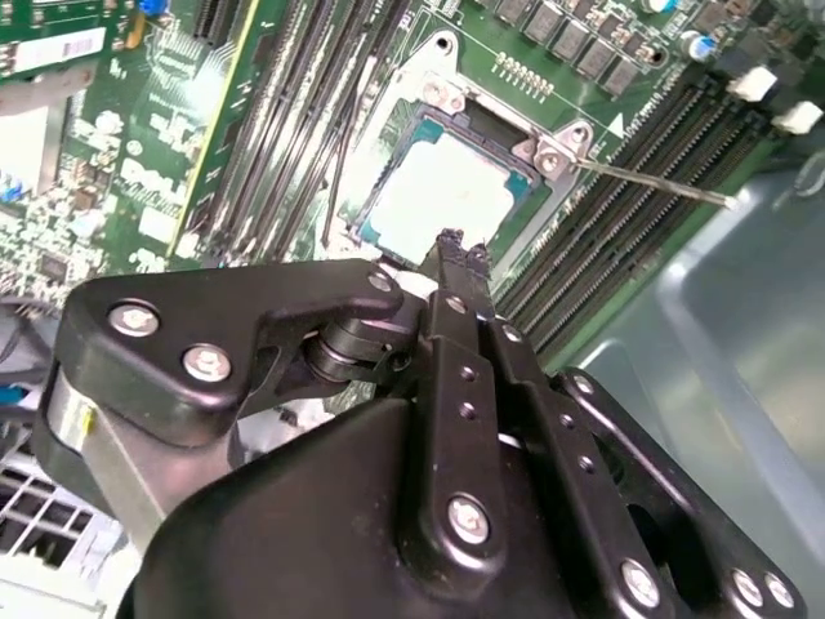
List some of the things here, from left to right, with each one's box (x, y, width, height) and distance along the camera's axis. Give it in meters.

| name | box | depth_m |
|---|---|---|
| green circuit board | [0, 0, 817, 304] | 0.188 |
| white plastic grid | [0, 450, 122, 169] | 0.228 |
| black memory slot | [498, 84, 205, 233] | 0.170 |
| black memory slot | [513, 99, 220, 234] | 0.191 |
| black memory slot | [531, 123, 233, 241] | 0.206 |

